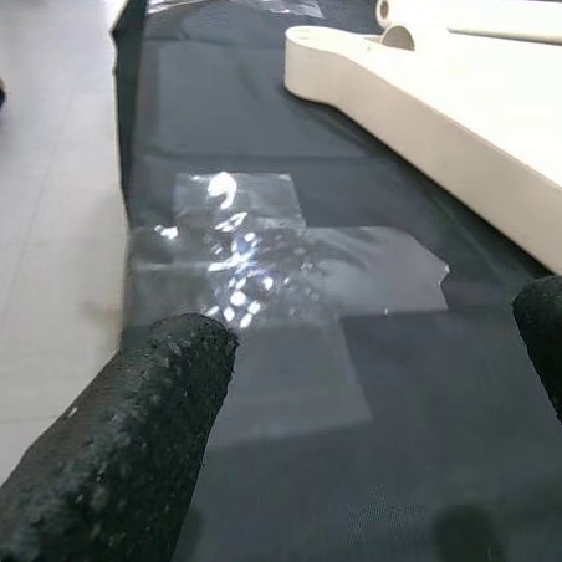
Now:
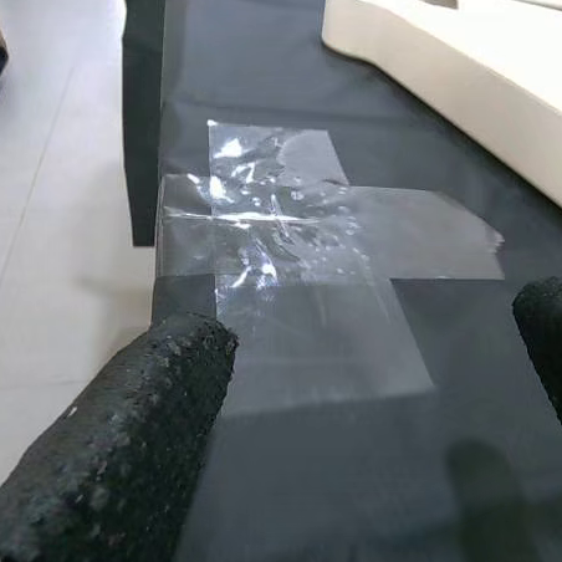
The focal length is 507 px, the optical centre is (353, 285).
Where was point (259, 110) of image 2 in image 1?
[225, 157]
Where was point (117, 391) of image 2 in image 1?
on the gripper
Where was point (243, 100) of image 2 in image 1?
[210, 148]
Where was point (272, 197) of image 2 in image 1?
[233, 243]
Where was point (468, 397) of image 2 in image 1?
[401, 426]
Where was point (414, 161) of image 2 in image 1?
[370, 199]
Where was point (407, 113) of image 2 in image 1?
[366, 152]
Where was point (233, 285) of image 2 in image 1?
hidden
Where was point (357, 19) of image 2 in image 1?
[319, 64]
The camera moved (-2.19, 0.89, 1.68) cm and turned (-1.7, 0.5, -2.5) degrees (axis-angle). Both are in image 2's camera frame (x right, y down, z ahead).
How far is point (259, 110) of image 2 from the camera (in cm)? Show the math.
In image 1: (225, 157)
Lens distortion: small
Corrected for the turn = (225, 157) rotated by (1.7, -0.5, 2.5) degrees = (225, 135)
Shift in x = 225 − 259 = -34 px
Pixels from centre = 225 − 353 = -128 px
Depth = (focal length × move right − pixels from centre × move ahead) ÷ shift = (507 × (-2.19) − (-128) × 1.68) ÷ (-34) = (-1110.33 − (-215.04)) ÷ (-34) = -895.29 ÷ (-34) = 26.3 cm
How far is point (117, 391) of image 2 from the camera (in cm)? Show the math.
In image 1: it moves with the camera, so can't triangulate
Depth ≈ 6.9 cm
